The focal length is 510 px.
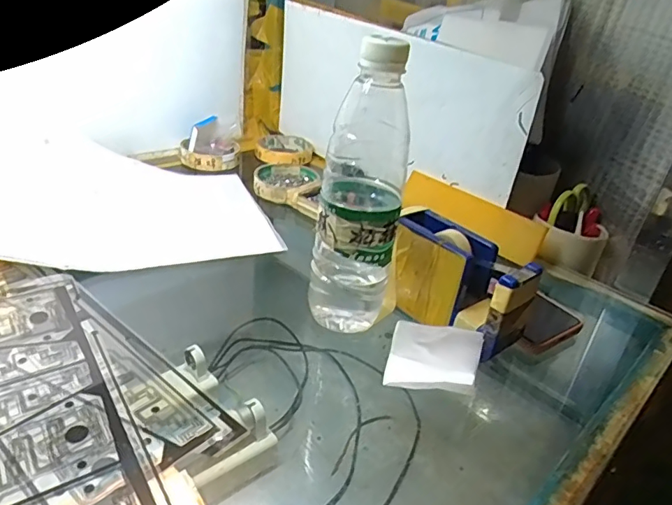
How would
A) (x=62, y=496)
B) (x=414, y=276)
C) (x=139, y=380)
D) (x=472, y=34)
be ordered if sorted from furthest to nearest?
1. (x=472, y=34)
2. (x=414, y=276)
3. (x=139, y=380)
4. (x=62, y=496)

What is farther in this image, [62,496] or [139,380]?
[139,380]

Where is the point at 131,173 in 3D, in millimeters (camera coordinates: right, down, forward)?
(-244, -95, 616)

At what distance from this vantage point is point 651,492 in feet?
4.102

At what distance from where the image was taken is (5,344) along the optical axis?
378mm

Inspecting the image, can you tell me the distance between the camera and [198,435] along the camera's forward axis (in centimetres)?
32.4

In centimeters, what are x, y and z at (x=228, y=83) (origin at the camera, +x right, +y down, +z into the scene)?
(-16.3, -25.5, 77.8)

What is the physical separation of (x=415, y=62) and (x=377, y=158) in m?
0.269

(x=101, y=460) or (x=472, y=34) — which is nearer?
(x=101, y=460)

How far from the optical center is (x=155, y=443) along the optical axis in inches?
12.44

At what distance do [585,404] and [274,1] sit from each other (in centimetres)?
70.4

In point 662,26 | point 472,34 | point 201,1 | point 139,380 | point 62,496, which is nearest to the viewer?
point 62,496

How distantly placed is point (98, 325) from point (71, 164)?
9.74 inches

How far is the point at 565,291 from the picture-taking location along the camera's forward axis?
1.894ft

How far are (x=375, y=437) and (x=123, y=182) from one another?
0.403 metres

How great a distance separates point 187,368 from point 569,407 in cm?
45.4

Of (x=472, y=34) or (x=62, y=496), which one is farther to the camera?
(x=472, y=34)

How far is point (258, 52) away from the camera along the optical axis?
2.715 feet

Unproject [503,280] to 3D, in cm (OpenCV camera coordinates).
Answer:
(12.4, 2.0, 38.2)

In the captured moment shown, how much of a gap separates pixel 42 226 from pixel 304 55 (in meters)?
0.465

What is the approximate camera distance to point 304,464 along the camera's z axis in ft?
1.722

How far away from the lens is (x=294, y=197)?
63.8 cm

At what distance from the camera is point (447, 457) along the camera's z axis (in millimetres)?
544
